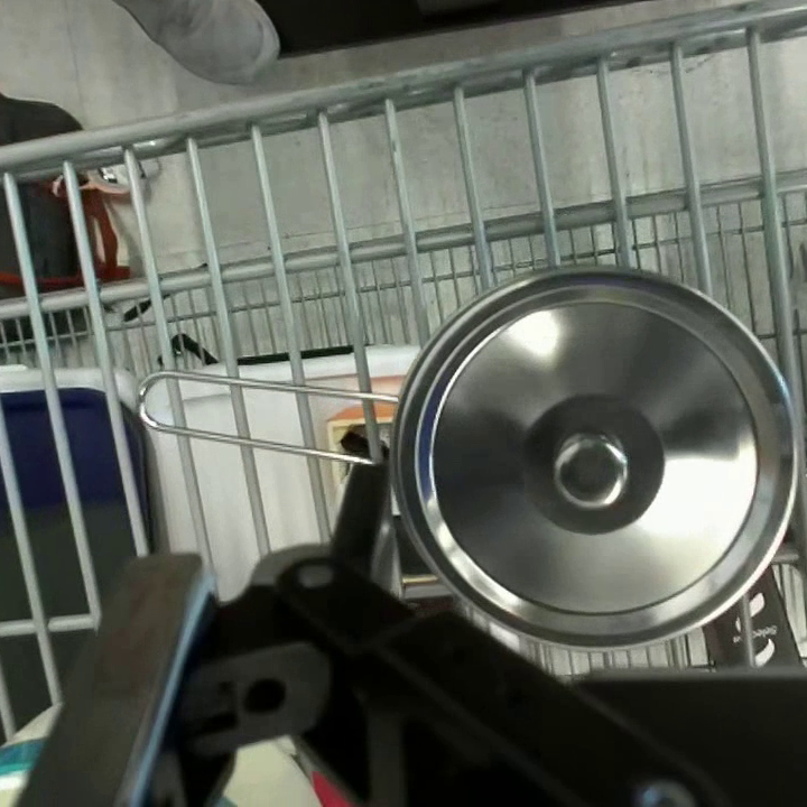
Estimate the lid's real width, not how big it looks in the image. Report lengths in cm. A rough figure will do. About 11 cm
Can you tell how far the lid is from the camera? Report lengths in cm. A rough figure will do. About 23 cm
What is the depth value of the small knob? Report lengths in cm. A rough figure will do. About 22 cm
